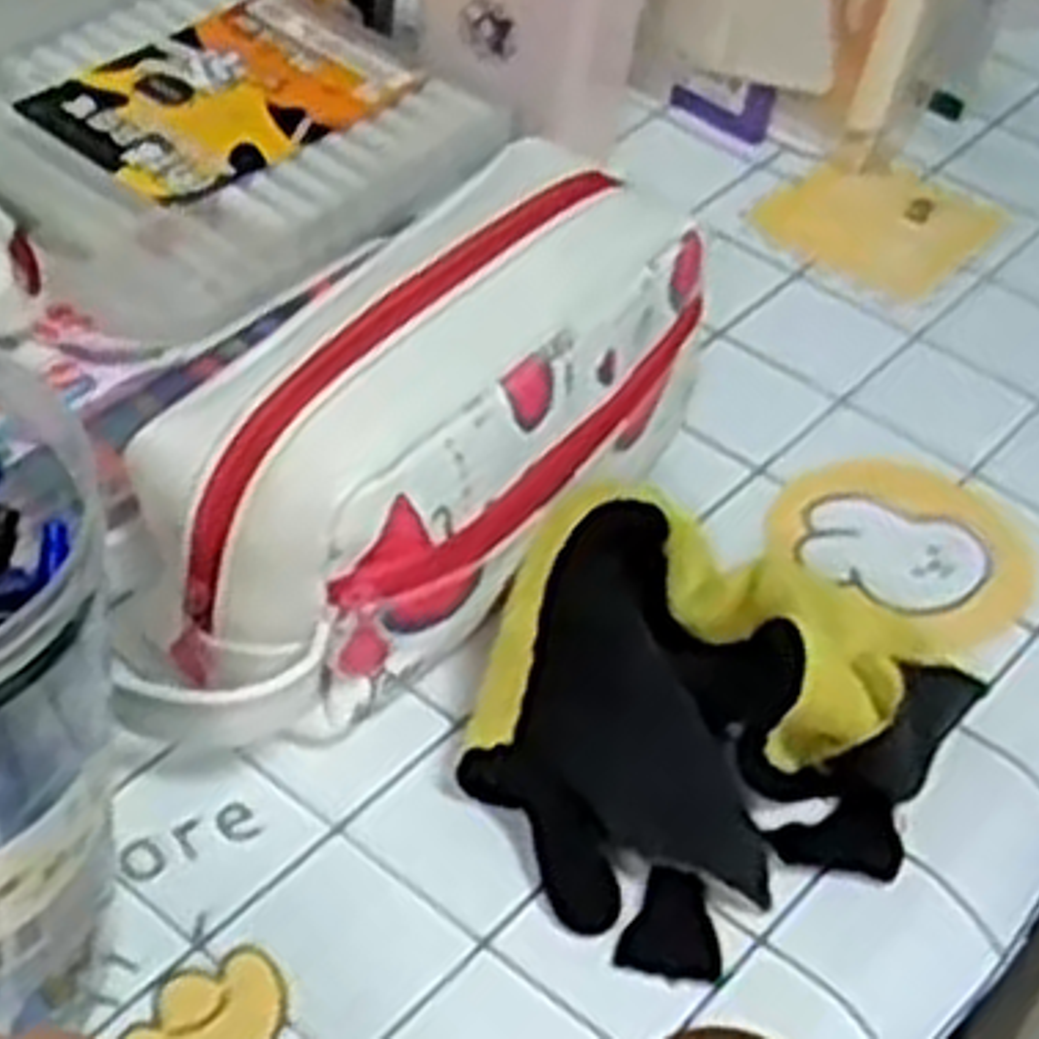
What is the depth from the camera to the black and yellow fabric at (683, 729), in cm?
49.6
